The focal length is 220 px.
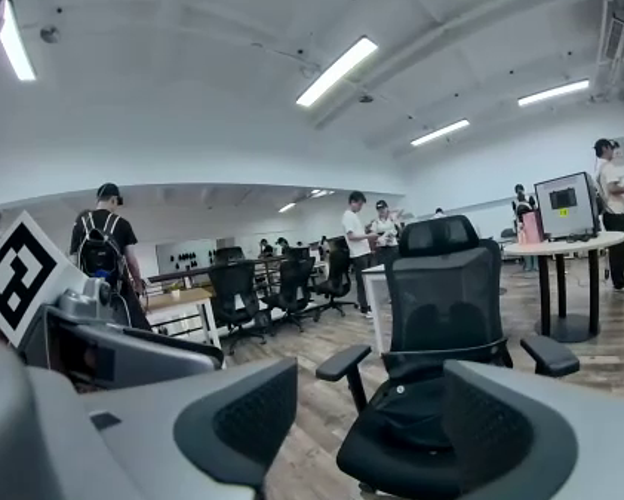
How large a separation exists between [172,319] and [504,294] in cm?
459.2

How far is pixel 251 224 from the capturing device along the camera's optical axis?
5767 millimetres

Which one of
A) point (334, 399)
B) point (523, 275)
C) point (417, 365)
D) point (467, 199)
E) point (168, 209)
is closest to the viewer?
point (417, 365)

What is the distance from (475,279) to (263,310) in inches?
110.24

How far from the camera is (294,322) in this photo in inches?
122.96

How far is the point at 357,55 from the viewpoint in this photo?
5.687ft

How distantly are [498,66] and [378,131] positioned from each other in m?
2.811

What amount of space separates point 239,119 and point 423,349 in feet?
13.121

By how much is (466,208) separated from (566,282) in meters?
3.184

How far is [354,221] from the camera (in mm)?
2785

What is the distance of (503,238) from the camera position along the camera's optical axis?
3.756 m

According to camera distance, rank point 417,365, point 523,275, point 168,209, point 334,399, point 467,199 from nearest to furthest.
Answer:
1. point 417,365
2. point 334,399
3. point 523,275
4. point 467,199
5. point 168,209

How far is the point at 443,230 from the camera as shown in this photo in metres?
0.882

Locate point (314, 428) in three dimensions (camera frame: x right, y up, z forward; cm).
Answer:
(-3.4, -102.4, 111.6)

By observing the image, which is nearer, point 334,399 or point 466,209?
point 334,399

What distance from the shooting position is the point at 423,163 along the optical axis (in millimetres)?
5124

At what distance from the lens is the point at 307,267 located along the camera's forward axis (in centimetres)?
284.5

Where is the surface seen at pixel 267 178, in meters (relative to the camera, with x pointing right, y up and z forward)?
(-0.753, 1.154, 3.646)

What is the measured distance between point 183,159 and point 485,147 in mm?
5777

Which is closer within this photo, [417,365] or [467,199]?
[417,365]

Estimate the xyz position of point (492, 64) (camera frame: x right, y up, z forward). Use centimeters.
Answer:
(261.2, 296.7, 207.9)

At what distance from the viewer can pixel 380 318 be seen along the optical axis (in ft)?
5.634

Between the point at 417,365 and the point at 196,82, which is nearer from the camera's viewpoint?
the point at 417,365
